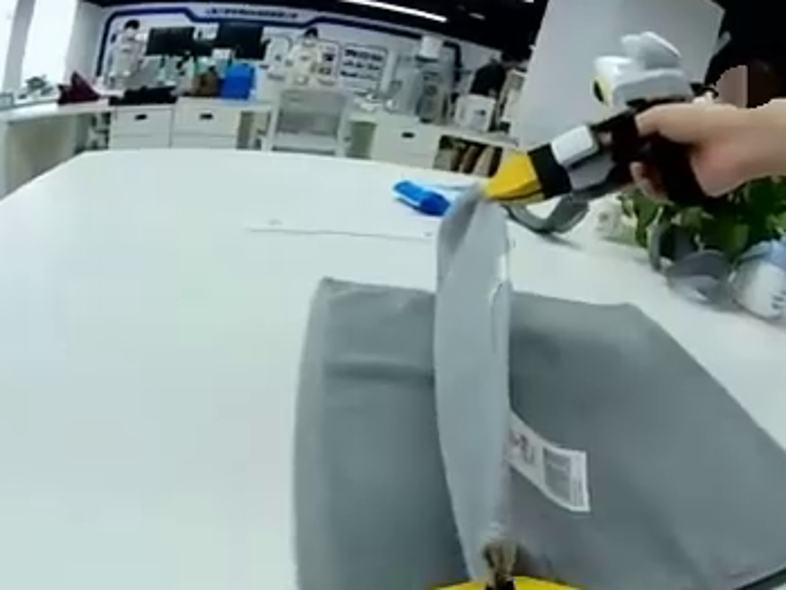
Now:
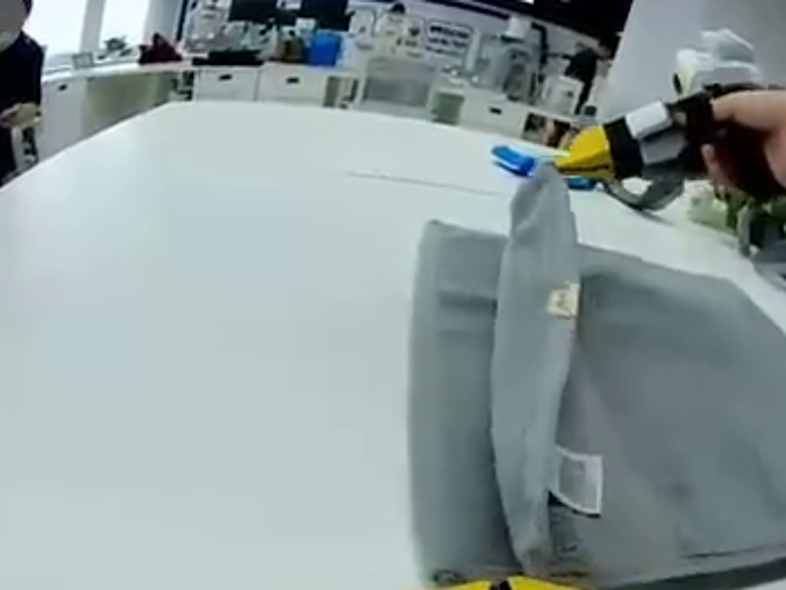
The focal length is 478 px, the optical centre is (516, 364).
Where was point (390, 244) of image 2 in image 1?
[282, 309]
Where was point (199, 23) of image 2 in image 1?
[117, 58]
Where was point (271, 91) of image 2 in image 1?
[186, 127]
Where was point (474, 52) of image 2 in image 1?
[388, 75]
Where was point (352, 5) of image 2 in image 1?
[267, 33]
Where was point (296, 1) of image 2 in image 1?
[212, 30]
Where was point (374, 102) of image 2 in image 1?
[287, 135]
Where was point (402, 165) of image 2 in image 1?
[301, 213]
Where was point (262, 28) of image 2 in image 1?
[178, 60]
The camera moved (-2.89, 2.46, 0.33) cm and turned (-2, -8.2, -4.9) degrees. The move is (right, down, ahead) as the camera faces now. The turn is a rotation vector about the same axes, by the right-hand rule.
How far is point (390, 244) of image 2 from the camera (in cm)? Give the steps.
Same point in image 1: (282, 309)
Lens distortion: too large to triangulate
Depth ≈ 34.9 cm
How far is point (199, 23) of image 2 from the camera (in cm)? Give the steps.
Same point in image 1: (117, 58)
Lens distortion: too large to triangulate
Depth ≈ 358.4 cm
